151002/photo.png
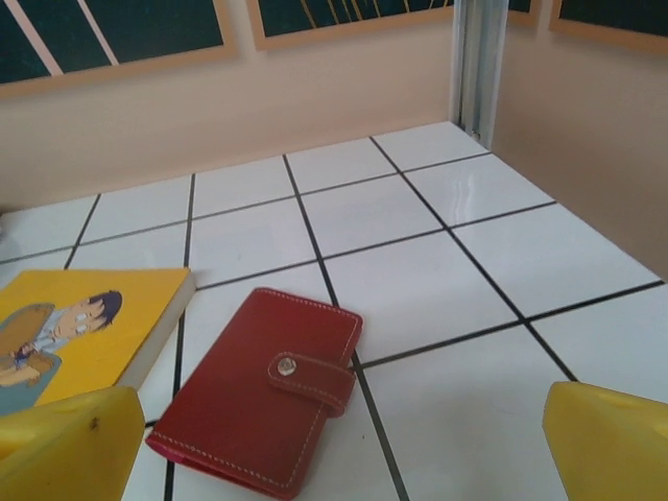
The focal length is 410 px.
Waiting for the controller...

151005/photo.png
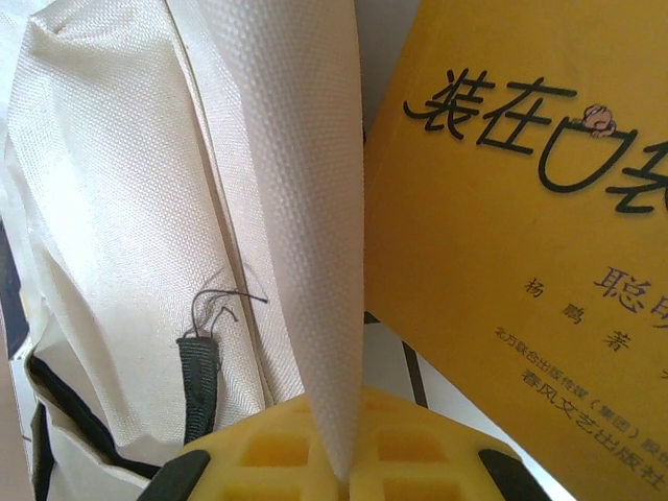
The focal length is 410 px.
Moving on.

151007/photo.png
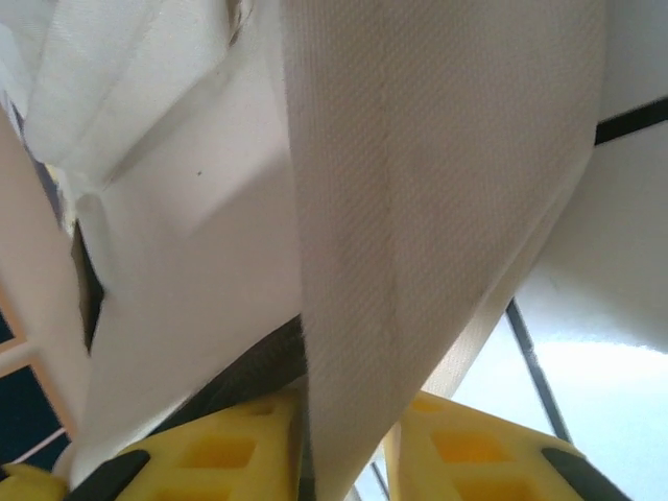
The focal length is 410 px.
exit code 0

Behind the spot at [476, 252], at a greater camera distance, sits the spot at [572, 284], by 2.4 cm.
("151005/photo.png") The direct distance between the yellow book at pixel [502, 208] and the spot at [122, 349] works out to 14.1 cm.
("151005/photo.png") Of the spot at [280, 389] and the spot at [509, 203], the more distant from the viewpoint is the spot at [280, 389].
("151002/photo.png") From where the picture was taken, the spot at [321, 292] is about 27.5 cm away.
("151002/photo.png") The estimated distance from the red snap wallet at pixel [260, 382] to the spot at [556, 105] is 35.9 cm.
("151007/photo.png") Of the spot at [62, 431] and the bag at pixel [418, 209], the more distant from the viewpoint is the spot at [62, 431].
